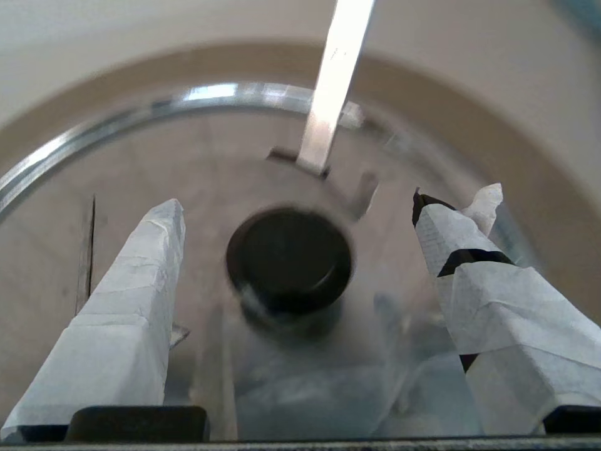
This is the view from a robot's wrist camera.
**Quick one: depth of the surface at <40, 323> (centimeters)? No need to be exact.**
15 centimeters.

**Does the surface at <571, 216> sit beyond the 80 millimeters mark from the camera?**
Yes.

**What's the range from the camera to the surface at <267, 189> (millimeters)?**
189 millimeters.

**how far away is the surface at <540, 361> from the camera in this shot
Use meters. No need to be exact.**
0.07 meters.

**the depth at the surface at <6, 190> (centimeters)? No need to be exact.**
18 centimeters.

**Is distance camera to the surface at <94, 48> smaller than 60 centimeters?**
Yes.

